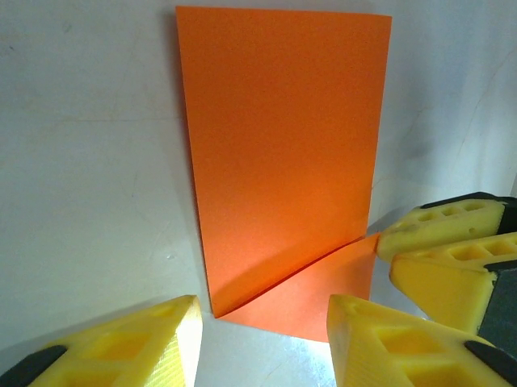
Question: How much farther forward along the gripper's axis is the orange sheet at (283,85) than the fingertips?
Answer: Something like 4.7cm.

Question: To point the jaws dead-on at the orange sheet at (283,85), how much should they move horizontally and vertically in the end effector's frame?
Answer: Move 0.7cm to the right and 5.8cm up.

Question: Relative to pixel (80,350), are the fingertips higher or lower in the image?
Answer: The fingertips are higher in the image.

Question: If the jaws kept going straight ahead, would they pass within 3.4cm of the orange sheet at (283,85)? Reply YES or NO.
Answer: NO

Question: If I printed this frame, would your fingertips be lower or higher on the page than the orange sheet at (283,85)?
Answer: The fingertips are lower in the frame.

